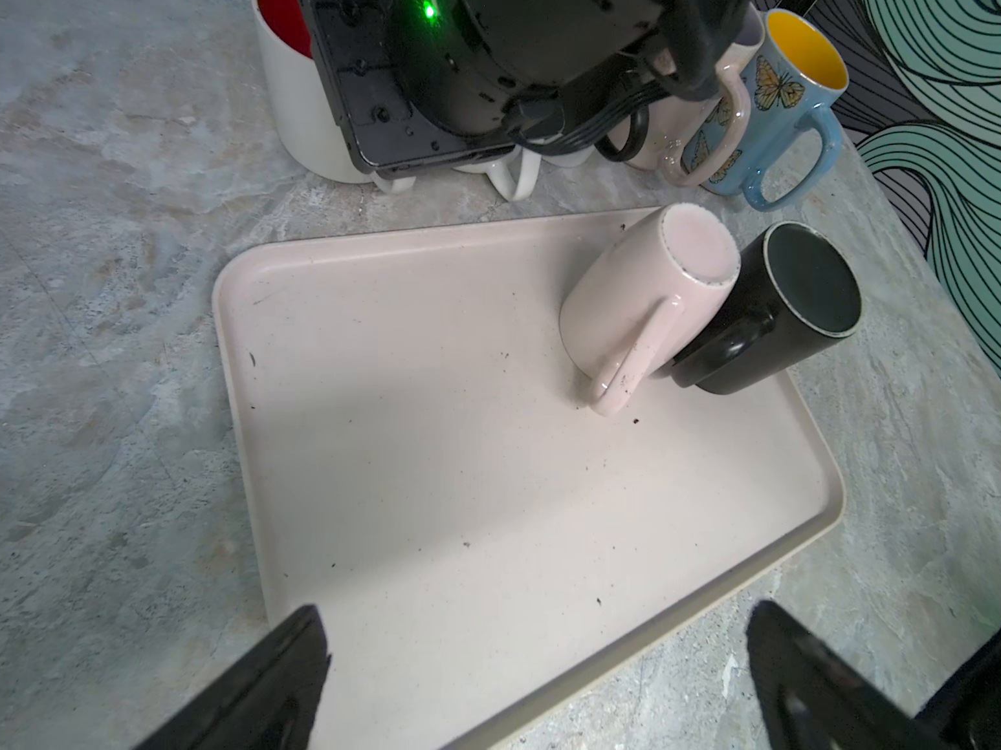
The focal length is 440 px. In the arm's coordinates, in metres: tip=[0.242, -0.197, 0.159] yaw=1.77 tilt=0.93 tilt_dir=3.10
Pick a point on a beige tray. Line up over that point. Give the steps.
Beige tray: at (393, 511)
Spot straight below the gripper: (438, 604)
Offset right in the image ~ -0.027 m
Offset up in the image ~ 0.042 m
Image right, in the arm's axes = (cos(yaw), sin(yaw)) = (cos(1.77), sin(1.77)) = (-0.198, 0.980)
Image up, in the arm's axes = (-sin(yaw), cos(yaw)) = (-0.980, -0.198)
Move = offset right * image right + offset up * image up = -0.027 * (-0.198, 0.980) + 0.042 * (-0.980, -0.198) = (-0.036, -0.035) m
New position = tip + move = (0.242, -0.197) + (-0.036, -0.035) = (0.206, -0.232) m
Distance to move = sqrt((-0.036)**2 + (-0.035)**2) = 0.050 m
Lined up before the move (within 0.02 m)? 0.050 >= 0.02, so no
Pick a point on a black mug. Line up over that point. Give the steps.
Black mug: at (777, 324)
Spot straight below the gripper: (438, 604)
Offset right in the image ~ 0.176 m
Offset up in the image ~ 0.139 m
Image right, in the arm's axes = (cos(yaw), sin(yaw)) = (cos(1.77), sin(1.77)) = (-0.198, 0.980)
Image up, in the arm's axes = (-sin(yaw), cos(yaw)) = (-0.980, -0.198)
Move = offset right * image right + offset up * image up = 0.176 * (-0.198, 0.980) + 0.139 * (-0.980, -0.198) = (-0.171, 0.145) m
New position = tip + move = (0.242, -0.197) + (-0.171, 0.145) = (0.071, -0.052) m
Distance to move = sqrt((-0.171)**2 + 0.145**2) = 0.224 m
Lined up before the move (within 0.02 m)? 0.224 >= 0.02, so no
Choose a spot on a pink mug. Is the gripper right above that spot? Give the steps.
Pink mug: at (649, 296)
Spot straight below the gripper: (438, 604)
Offset right in the image ~ 0.089 m
Offset up in the image ~ 0.140 m
Image right, in the arm's axes = (cos(yaw), sin(yaw)) = (cos(1.77), sin(1.77)) = (-0.198, 0.980)
Image up, in the arm's axes = (-sin(yaw), cos(yaw)) = (-0.980, -0.198)
Move = offset right * image right + offset up * image up = 0.089 * (-0.198, 0.980) + 0.140 * (-0.980, -0.198) = (-0.155, 0.059) m
New position = tip + move = (0.242, -0.197) + (-0.155, 0.059) = (0.087, -0.138) m
Distance to move = sqrt((-0.155)**2 + 0.059**2) = 0.166 m
Lined up (within 0.02 m)? 0.166 >= 0.02, so no
